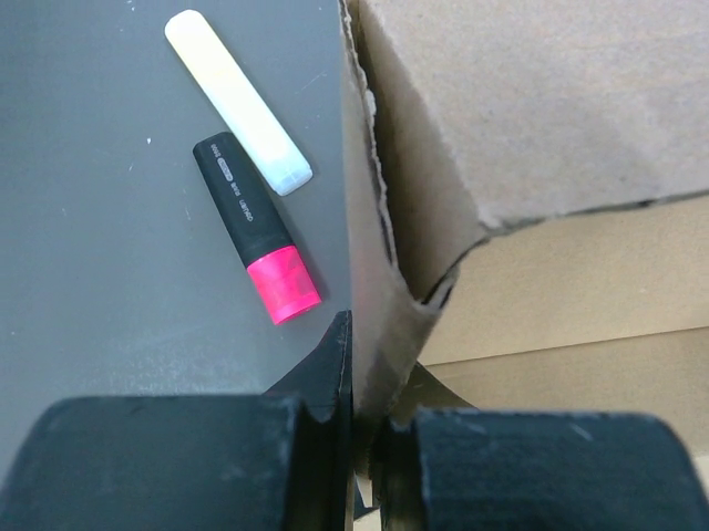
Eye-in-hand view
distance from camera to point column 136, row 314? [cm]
Point column 136, row 314 appears at a camera distance of 22.1 centimeters.
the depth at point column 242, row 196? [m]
From the viewpoint of this photo, point column 242, row 196 is 0.220 meters away.
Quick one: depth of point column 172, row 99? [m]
The z-distance from the camera to point column 172, row 99 is 0.242 meters.
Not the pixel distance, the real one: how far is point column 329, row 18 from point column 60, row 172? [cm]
The distance separating point column 329, row 18 and point column 60, row 172 is roughly 17.5 centimeters.
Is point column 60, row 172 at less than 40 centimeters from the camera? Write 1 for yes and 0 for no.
1
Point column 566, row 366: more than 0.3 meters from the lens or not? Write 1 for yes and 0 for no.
0
